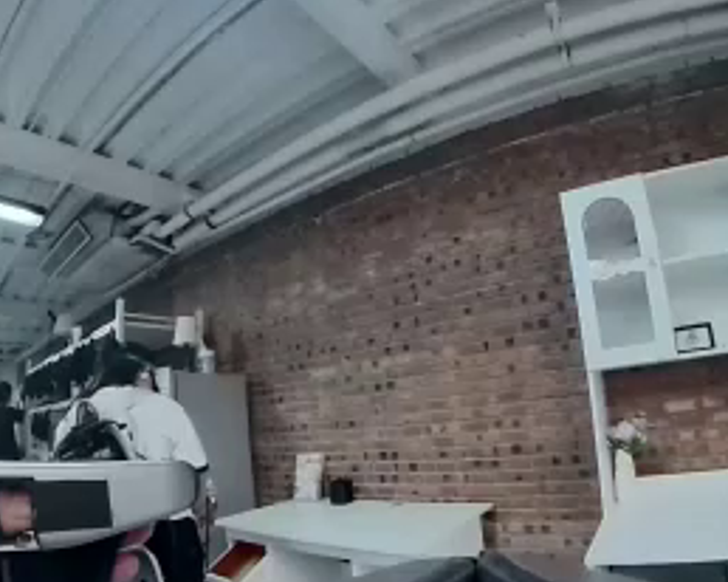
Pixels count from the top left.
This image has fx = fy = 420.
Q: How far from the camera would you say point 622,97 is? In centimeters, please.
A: That's 157.4 cm.
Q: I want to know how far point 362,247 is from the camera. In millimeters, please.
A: About 2309 mm.
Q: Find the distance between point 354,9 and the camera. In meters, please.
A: The depth is 1.664 m.
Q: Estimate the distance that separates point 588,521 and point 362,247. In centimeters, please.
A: Around 171.2 cm, point to point.
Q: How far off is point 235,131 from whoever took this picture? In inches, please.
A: Depth: 102.1 in.
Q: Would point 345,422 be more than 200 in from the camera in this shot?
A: nope
